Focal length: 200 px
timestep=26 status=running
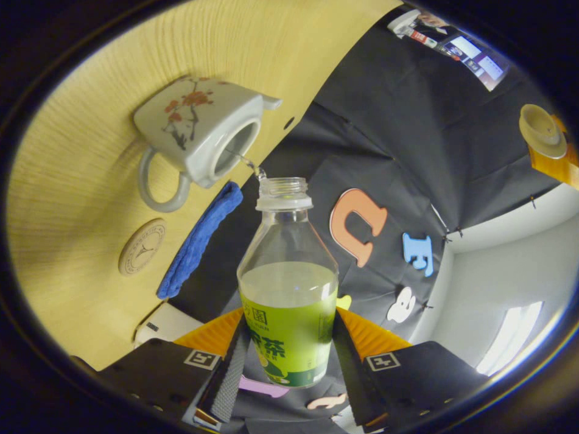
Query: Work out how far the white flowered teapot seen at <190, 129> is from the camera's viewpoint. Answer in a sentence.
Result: The distance between the lens and the white flowered teapot seen at <190, 129> is 88 millimetres.
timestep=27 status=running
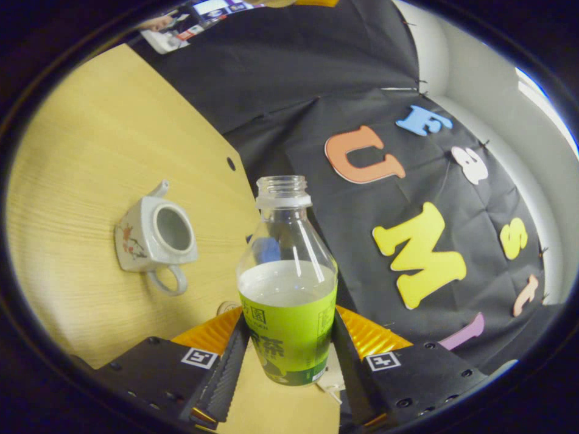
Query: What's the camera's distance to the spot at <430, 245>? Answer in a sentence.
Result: The spot at <430, 245> is at a depth of 584 millimetres.
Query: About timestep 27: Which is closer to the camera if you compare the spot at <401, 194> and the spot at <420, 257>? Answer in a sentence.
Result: In the comparison between the spot at <401, 194> and the spot at <420, 257>, the closer to the camera is the spot at <420, 257>.
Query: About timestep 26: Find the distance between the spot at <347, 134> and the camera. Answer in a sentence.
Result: The distance between the lens and the spot at <347, 134> is 938 millimetres.
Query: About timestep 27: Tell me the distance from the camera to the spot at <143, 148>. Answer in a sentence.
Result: The camera is separated from the spot at <143, 148> by 256 millimetres.
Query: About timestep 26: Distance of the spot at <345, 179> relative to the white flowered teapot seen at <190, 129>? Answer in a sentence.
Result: The white flowered teapot seen at <190, 129> and the spot at <345, 179> are 867 millimetres apart.
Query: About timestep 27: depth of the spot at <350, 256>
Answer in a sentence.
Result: The spot at <350, 256> appears at a camera distance of 634 millimetres.
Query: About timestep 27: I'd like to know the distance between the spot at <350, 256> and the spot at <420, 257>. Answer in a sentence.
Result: Going straight from the spot at <350, 256> to the spot at <420, 257> covers 268 millimetres.
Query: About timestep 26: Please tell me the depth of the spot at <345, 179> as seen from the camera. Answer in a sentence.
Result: From the lens, the spot at <345, 179> is about 882 millimetres away.
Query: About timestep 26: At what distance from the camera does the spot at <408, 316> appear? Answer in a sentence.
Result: The photo places the spot at <408, 316> at a depth of 953 millimetres.
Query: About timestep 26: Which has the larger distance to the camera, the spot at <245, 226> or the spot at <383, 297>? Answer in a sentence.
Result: Comparing how far the spot at <245, 226> and the spot at <383, 297> are from the camera, the farther is the spot at <383, 297>.
